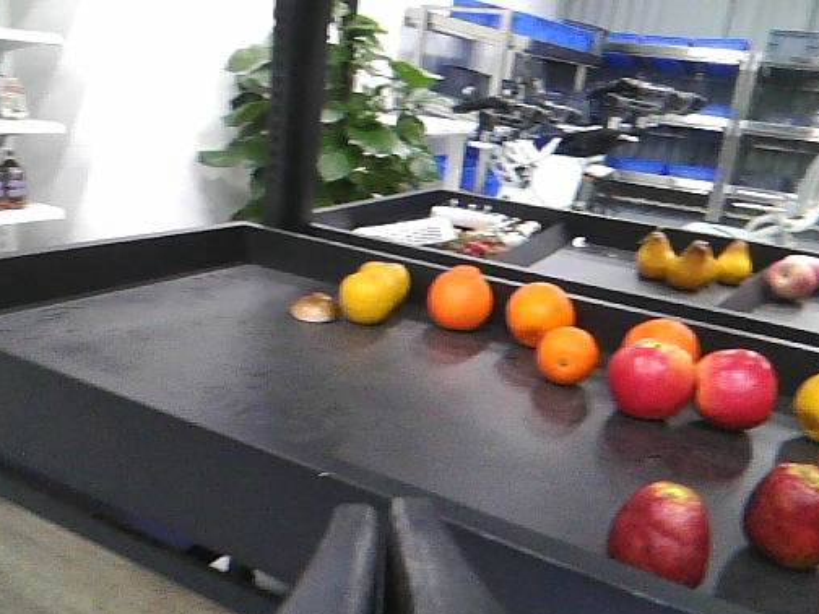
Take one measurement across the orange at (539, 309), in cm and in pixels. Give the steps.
Physical size ≈ 9.1 cm
Endpoints: (509, 326), (566, 294)
Size in the image = √((566 − 509)² + (326 − 294)²) = 65 px
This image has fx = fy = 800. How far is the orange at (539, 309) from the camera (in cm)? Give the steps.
Distance = focal length × physical size ÷ size in the image = 800 × 9.1 ÷ 65 = 112.0 cm
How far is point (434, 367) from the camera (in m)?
1.031
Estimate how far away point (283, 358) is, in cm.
100.5
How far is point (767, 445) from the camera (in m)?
0.910
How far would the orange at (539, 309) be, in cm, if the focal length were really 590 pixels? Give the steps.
Distance = focal length × physical size ÷ size in the image = 590 × 9.1 ÷ 65 = 82.6 cm
